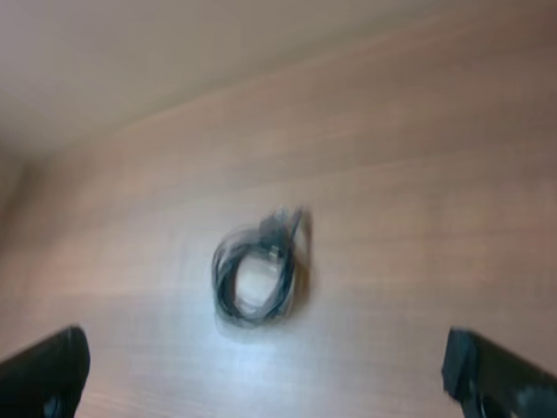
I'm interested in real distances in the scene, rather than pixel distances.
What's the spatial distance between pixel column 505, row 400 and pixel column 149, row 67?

roughly 28.9 in

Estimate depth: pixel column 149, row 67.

roughly 26.9 in

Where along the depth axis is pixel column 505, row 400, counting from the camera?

roughly 3.0 in

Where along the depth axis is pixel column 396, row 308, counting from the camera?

roughly 14.3 in

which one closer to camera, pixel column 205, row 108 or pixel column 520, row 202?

pixel column 520, row 202

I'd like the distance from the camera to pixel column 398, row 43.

roughly 20.7 in

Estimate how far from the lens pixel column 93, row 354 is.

roughly 21.2 in

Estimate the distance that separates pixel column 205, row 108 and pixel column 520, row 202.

roughly 20.8 in

